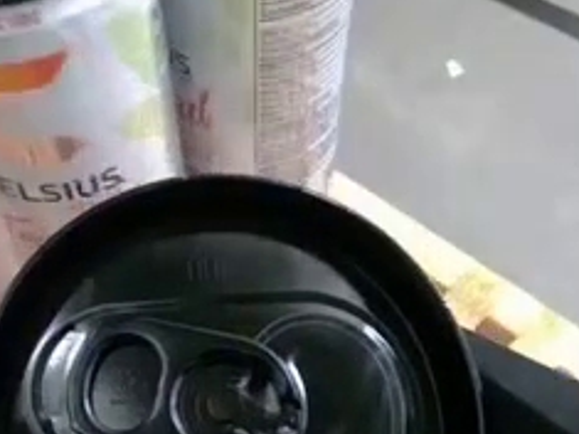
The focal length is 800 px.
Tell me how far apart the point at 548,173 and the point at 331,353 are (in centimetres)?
163.9

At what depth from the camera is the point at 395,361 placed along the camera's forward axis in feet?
0.302

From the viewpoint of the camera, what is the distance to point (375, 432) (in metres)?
0.088

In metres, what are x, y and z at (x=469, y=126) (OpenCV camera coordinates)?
(0.357, -0.184, 1.718)

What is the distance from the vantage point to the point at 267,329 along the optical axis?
90mm

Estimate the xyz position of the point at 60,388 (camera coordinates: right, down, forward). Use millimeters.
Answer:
(-25, 19, 86)

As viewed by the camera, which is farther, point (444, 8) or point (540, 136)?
point (444, 8)

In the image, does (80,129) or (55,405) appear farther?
(80,129)

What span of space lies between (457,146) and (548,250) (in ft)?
0.912

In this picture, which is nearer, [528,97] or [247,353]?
[247,353]

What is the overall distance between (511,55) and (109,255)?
185.9cm

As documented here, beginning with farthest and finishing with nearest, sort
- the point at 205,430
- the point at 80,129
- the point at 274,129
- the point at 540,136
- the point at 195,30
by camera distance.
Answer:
the point at 540,136 > the point at 274,129 > the point at 195,30 > the point at 80,129 > the point at 205,430

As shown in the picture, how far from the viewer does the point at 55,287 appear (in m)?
0.090

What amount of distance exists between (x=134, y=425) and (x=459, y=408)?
36mm

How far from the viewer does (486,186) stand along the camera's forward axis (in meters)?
1.627

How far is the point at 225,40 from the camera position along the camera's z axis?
0.206 metres

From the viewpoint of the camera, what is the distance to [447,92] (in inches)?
69.84

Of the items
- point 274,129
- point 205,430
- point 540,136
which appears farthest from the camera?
point 540,136

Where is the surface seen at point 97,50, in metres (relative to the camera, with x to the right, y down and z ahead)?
(-0.041, -0.035, 0.165)

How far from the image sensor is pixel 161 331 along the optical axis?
88 mm

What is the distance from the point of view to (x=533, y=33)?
6.191ft

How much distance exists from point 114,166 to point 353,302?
110 mm

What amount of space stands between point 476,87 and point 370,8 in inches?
13.07
